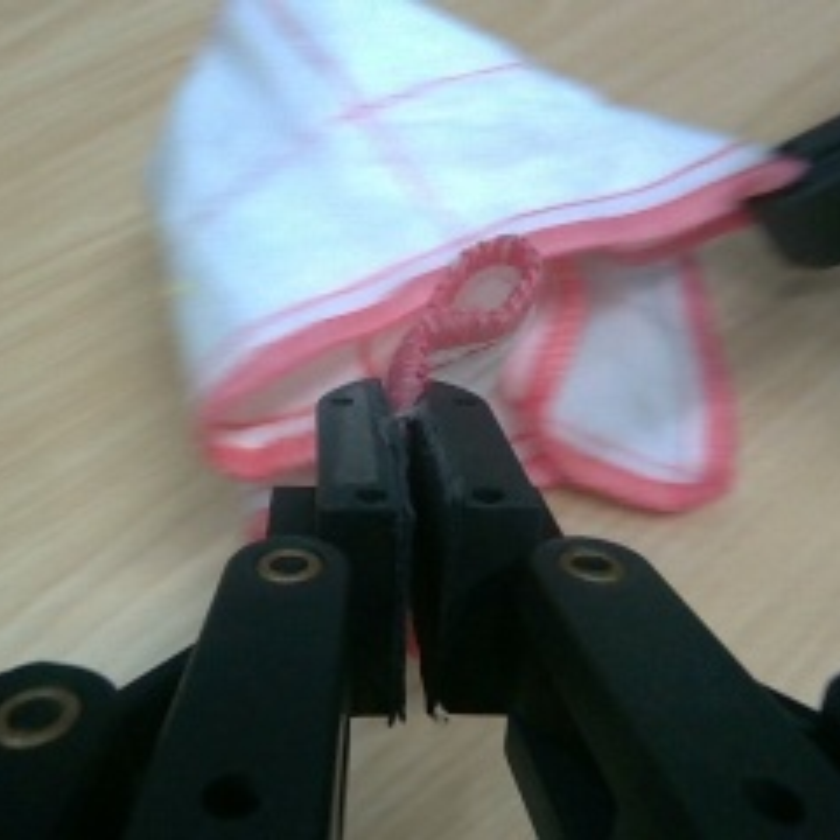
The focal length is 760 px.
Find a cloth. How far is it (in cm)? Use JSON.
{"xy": [435, 218], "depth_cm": 14.2}
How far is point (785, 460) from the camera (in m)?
0.164
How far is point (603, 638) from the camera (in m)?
0.062
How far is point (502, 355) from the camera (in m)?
0.156
